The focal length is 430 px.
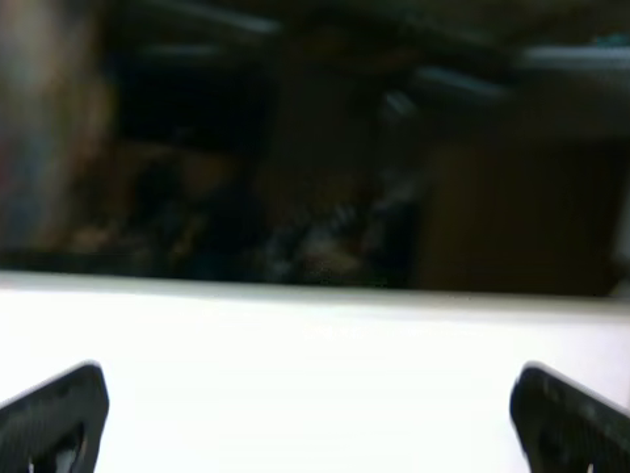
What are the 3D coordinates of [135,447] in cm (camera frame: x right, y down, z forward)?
(-23.8, 28.0, 55.6)

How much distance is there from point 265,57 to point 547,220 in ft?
2.192

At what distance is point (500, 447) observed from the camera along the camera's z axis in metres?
0.811

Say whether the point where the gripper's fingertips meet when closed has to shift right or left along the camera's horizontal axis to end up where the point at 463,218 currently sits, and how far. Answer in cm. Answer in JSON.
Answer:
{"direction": "right", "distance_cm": 29.0}

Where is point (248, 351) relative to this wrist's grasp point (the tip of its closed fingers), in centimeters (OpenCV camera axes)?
(-9.1, 12.8, 50.4)

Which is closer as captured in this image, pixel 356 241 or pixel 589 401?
pixel 589 401

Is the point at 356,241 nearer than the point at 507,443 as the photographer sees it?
Yes

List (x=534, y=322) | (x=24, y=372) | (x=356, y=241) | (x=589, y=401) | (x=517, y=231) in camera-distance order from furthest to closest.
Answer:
1. (x=517, y=231)
2. (x=534, y=322)
3. (x=356, y=241)
4. (x=24, y=372)
5. (x=589, y=401)

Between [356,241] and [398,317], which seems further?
[356,241]

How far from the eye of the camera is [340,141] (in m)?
0.725

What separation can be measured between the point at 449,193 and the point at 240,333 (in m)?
0.474

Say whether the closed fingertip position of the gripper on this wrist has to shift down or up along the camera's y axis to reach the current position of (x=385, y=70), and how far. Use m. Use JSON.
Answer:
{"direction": "up", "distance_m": 0.324}

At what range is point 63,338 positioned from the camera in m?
0.508

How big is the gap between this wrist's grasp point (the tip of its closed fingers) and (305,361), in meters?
0.559

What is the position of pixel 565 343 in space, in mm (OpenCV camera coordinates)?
(488, 209, 836)

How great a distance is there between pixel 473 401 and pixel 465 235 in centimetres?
30.5

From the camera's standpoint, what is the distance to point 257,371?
1.992ft

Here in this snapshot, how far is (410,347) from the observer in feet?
2.296

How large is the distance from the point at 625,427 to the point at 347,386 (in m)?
0.632

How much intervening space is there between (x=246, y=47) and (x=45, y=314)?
46.5 centimetres

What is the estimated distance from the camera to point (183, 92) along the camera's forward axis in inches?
24.36

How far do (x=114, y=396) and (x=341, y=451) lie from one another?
14.07 inches

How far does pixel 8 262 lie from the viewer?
20.69 inches

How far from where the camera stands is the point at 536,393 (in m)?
0.086

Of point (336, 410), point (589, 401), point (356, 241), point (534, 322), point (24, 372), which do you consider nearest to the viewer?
point (589, 401)

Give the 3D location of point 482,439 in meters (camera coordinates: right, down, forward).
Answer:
(0.309, 0.375, 0.788)

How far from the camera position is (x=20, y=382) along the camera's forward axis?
49.7 cm
